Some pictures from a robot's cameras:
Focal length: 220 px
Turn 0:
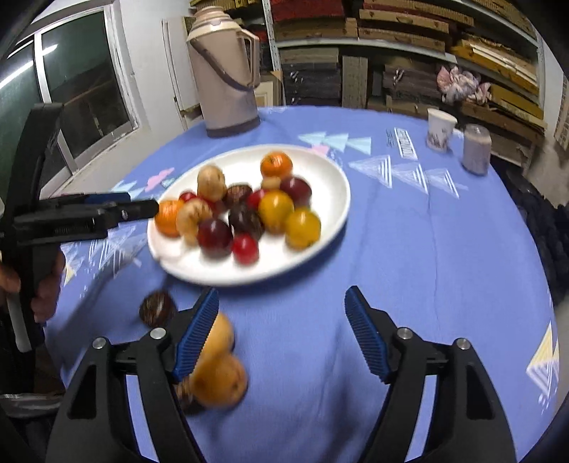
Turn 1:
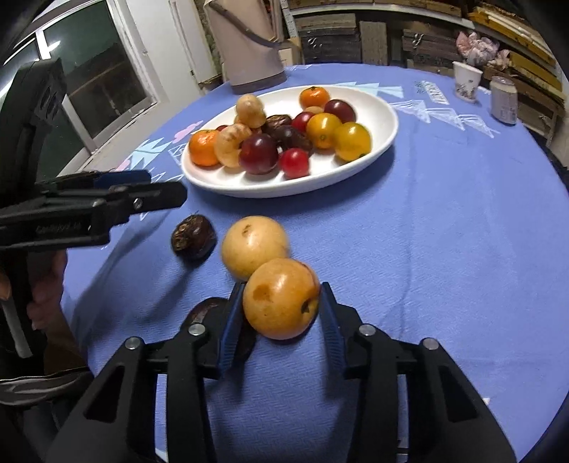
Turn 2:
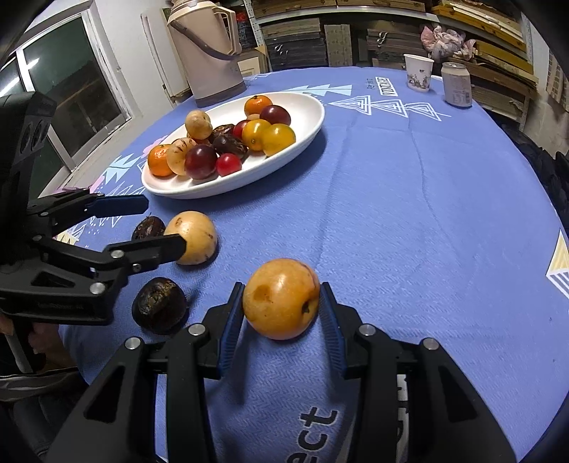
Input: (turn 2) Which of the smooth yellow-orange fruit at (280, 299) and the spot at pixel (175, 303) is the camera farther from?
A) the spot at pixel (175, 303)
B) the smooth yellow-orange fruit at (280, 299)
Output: A
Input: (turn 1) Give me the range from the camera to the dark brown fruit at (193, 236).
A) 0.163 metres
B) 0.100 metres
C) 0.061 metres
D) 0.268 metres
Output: A
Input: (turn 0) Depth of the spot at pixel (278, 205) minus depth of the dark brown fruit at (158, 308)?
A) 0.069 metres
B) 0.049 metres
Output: B
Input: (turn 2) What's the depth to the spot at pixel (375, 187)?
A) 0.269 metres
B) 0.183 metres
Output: B
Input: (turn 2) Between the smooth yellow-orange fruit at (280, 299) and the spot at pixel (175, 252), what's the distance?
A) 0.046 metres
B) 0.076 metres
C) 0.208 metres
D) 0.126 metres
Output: B
